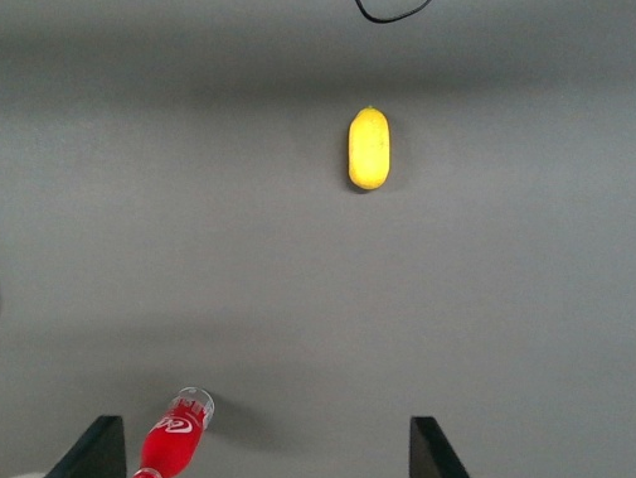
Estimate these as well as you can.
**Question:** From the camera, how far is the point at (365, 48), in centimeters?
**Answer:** 55.1 cm

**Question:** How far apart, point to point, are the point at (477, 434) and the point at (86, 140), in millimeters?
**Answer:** 574 mm

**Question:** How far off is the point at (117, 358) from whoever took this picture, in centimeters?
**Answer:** 58.8 cm

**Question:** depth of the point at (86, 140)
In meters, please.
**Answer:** 0.556 m

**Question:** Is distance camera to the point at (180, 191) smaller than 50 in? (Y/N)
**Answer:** Y

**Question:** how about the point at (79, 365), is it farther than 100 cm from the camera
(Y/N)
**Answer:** N

